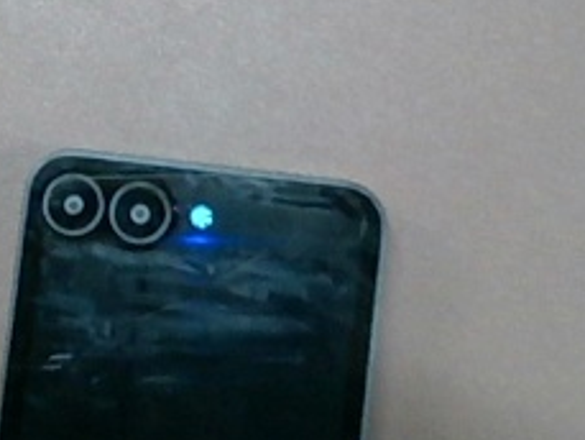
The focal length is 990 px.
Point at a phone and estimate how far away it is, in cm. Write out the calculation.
Location: (182, 423)
Endpoints: (9, 357), (364, 397)
Apparent span = sqrt((364 - 9)^2 + (397 - 357)^2) = 357 px
Actual span ≈ 6.9 cm
Distance from the camera = focal length * actual span / apparent span = 990 * 6.9 / 357 = 19.1 cm
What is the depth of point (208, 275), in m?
0.193
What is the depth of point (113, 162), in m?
0.195
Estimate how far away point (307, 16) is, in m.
0.208
